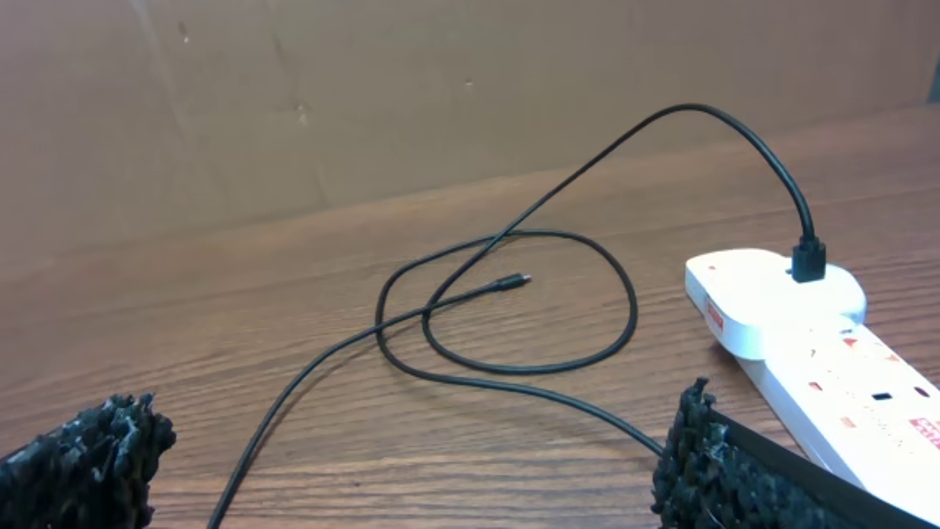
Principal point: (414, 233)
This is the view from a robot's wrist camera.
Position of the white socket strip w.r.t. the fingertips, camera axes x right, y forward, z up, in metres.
(0.204, 0.147, -0.044)
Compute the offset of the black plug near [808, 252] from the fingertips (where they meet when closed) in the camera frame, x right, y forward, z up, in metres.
(0.201, 0.173, 0.025)
